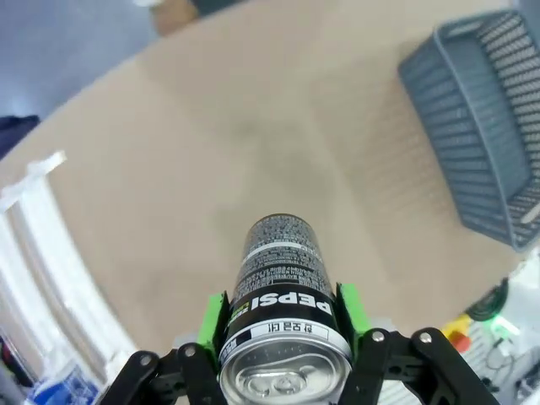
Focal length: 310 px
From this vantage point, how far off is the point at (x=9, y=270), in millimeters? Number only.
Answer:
373
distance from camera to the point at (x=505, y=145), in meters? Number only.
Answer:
0.407
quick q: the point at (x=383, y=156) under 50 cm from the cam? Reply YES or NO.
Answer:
YES
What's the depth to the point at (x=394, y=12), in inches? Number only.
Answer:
15.0
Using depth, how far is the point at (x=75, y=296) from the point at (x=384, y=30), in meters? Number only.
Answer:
0.609
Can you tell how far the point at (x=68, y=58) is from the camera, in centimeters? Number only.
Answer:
108.8
